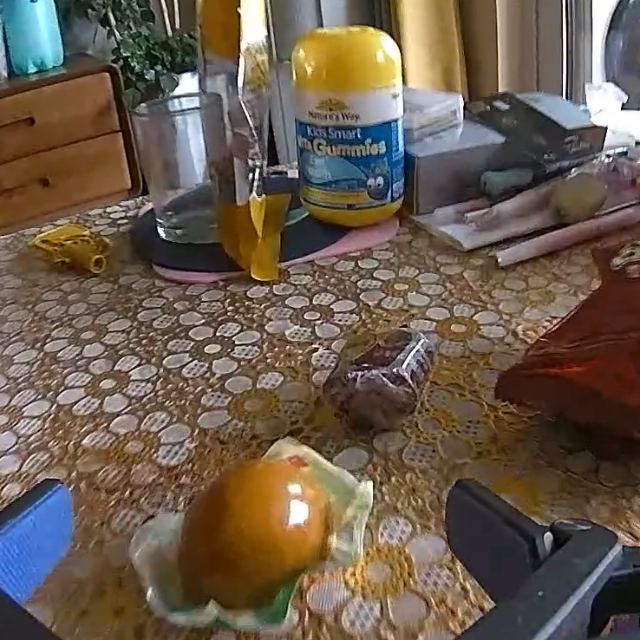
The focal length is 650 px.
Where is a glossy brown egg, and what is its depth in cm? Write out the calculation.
Location: (255, 527)
Opposite edges: (181, 534), (329, 534)
Apparent size = 329 - 181 = 148 px
True size ≈ 3.8 cm
Distance = focal length · true size / apparent size = 650 · 3.8 / 148 = 16.7 cm
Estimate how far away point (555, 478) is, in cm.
18.7
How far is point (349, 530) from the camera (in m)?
0.171
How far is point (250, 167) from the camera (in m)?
0.310
